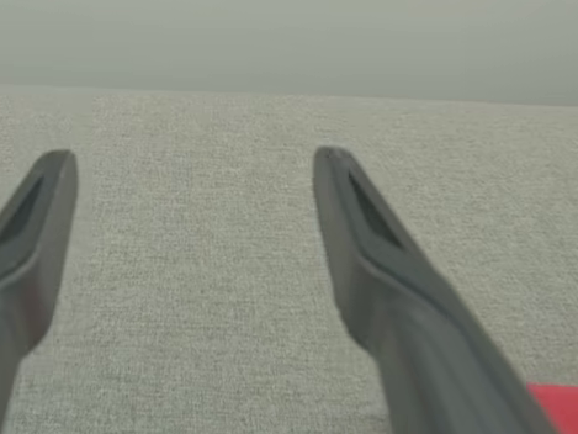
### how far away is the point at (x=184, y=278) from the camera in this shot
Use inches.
11.8

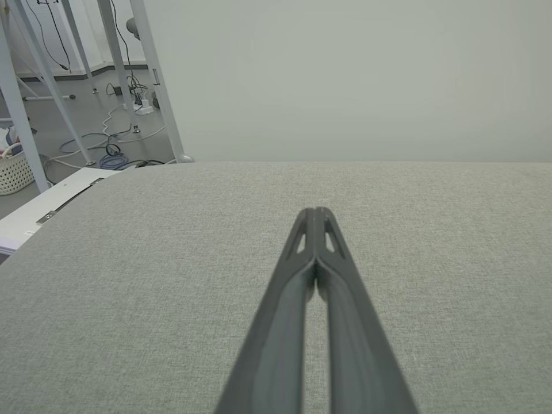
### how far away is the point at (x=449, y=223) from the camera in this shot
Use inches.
11.9

